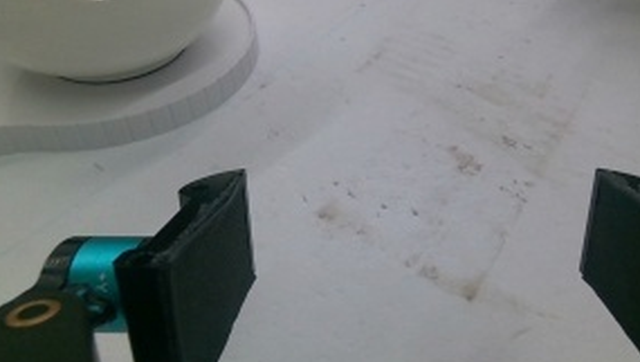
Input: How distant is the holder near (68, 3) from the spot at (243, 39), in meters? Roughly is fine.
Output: 0.11
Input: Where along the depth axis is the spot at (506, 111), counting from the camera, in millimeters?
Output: 267
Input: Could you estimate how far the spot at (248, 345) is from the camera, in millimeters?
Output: 173
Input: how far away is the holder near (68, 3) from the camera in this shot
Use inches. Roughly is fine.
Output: 8
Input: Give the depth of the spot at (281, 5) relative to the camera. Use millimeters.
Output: 351
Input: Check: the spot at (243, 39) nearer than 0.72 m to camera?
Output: Yes
